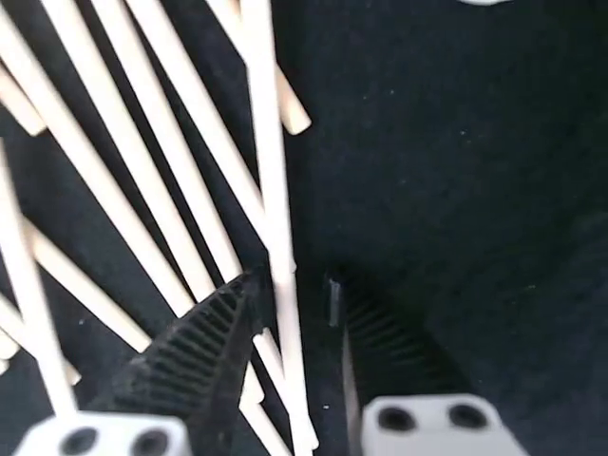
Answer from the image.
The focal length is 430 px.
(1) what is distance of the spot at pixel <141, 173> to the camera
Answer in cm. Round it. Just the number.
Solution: 11
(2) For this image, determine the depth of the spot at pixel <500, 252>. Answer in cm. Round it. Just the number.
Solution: 12
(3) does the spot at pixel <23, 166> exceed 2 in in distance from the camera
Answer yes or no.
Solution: Yes.
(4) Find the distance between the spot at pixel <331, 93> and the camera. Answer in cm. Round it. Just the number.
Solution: 10
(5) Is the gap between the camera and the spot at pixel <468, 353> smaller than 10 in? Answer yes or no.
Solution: Yes.
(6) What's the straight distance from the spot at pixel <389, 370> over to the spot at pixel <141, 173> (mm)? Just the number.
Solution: 74
